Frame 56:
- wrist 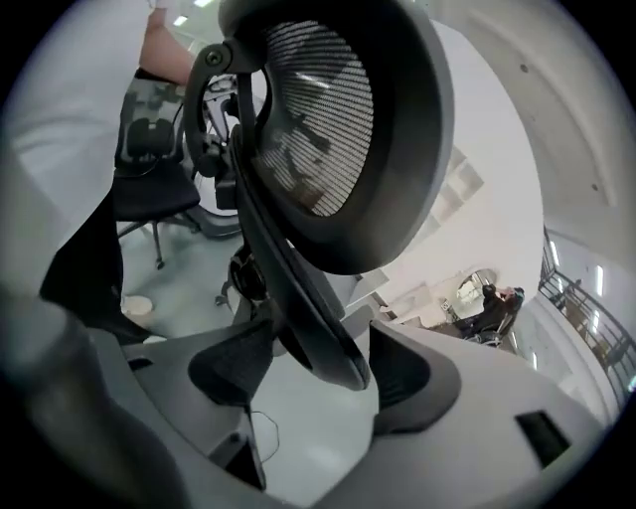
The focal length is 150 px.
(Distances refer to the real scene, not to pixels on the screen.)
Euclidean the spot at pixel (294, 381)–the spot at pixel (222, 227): 1.173 m
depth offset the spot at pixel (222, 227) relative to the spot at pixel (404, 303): -0.646 m
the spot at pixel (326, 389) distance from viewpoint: 0.820 m
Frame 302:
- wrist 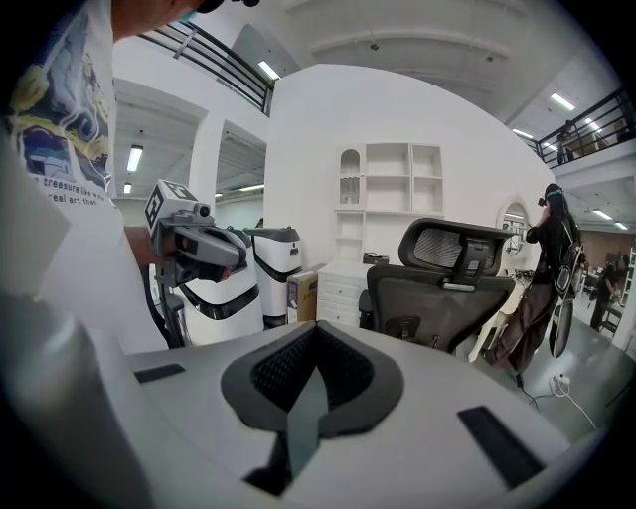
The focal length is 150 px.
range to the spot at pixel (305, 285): 1.151 m
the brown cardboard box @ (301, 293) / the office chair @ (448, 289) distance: 0.965 m
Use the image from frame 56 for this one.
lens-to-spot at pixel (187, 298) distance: 0.695 m
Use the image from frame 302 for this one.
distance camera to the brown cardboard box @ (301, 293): 1.132 m
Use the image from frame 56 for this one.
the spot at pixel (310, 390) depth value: 0.764 m
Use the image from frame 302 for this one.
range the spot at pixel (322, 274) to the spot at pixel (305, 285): 0.181 m
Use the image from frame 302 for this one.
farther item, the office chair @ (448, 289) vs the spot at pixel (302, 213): The spot at pixel (302, 213)
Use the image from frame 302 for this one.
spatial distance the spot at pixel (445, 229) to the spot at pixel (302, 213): 1.501 m
